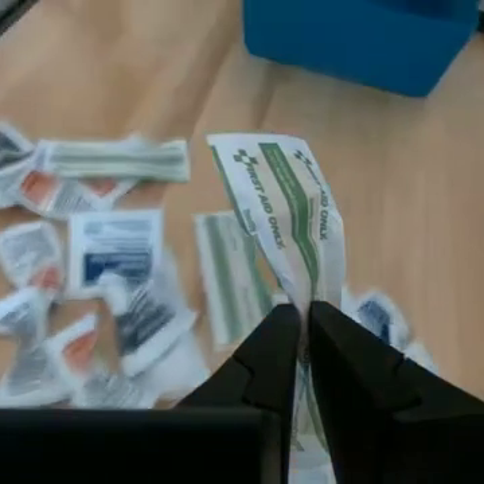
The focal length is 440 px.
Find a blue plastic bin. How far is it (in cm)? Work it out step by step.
Pixel: (385, 45)
Edges: (249, 48), (460, 48)
Apparent span = 460 − 249 = 211 px
Physical span ≈ 16.6 cm
Depth = focal length × physical span ÷ apparent span = 440 × 16.6 ÷ 211 = 34.6 cm
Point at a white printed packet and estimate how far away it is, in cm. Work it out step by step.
Pixel: (27, 244)
Edges: (1, 266), (62, 257)
Apparent span = √((62 − 1)² + (266 − 257)²) = 62 px
Physical span ≈ 3.2 cm
Depth = focal length × physical span ÷ apparent span = 440 × 3.2 ÷ 62 = 22.7 cm
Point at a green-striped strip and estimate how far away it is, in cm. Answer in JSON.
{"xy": [299, 237], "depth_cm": 11.1}
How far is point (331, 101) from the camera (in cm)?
35.1
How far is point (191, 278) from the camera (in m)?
0.24
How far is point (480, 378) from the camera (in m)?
0.23
